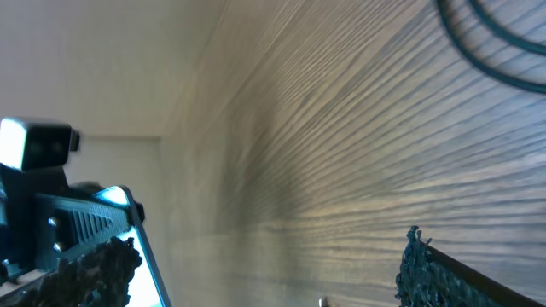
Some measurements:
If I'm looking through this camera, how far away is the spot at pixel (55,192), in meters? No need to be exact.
Roughly 0.23m

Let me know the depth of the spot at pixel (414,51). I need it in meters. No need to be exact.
Roughly 0.20m

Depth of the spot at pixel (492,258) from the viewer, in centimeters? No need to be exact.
Roughly 17cm

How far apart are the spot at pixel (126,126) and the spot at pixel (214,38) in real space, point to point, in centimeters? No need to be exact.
Roughly 51cm

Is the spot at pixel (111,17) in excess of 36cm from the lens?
Yes

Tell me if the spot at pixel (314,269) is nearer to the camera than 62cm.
Yes

